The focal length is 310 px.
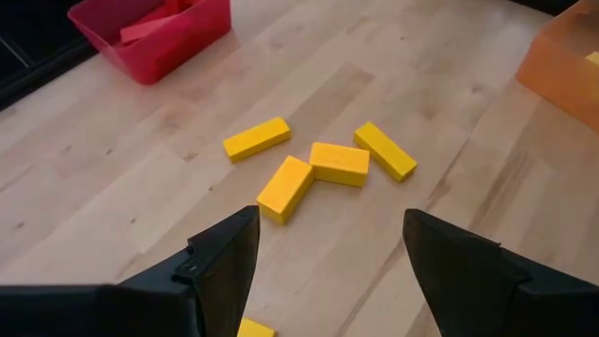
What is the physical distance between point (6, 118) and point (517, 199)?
2.024 ft

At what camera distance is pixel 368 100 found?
1.299 feet

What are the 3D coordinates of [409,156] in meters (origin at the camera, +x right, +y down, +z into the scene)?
(0.125, -0.014, 0.351)

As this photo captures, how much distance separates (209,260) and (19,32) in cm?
60.2

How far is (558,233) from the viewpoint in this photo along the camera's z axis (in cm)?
30.0

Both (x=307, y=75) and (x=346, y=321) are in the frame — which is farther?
(x=307, y=75)

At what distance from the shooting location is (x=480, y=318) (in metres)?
0.07

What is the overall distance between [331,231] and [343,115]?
150 millimetres

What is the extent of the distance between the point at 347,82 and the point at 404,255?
0.770 feet

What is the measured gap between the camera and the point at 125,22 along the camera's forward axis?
45.3 cm

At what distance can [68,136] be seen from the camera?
380 millimetres

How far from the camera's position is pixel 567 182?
1.079 ft

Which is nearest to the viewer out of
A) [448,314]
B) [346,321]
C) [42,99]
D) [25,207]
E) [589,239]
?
[448,314]

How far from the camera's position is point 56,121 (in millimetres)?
393

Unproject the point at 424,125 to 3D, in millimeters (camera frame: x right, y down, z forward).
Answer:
(152, -52, 374)

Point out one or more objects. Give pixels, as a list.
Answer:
- small yellow block (254, 331)

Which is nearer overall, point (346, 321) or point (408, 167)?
point (346, 321)

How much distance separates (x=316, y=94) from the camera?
0.40m
